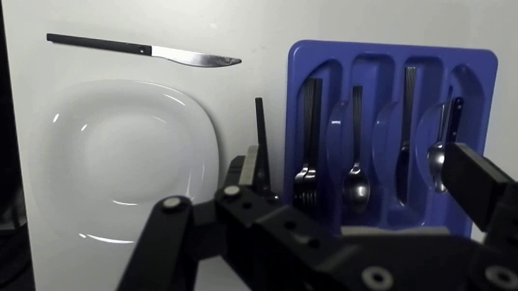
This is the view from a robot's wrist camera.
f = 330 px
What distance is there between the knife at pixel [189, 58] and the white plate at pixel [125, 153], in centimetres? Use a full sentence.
Taking depth into account, the knife at pixel [189, 58] and the white plate at pixel [125, 153] are 14.6cm apart.

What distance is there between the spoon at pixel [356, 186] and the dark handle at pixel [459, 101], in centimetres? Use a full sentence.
Taking depth into account, the spoon at pixel [356, 186] and the dark handle at pixel [459, 101] are 18.9cm apart.

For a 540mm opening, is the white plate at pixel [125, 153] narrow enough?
yes

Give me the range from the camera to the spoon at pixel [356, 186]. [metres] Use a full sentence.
From the viewpoint of this photo, the spoon at pixel [356, 186] is 0.465m away.

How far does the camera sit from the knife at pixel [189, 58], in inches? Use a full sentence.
The knife at pixel [189, 58] is at a depth of 16.2in.

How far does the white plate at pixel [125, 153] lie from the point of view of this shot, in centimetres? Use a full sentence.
Along the camera's viewing axis, the white plate at pixel [125, 153] is 41.8cm out.

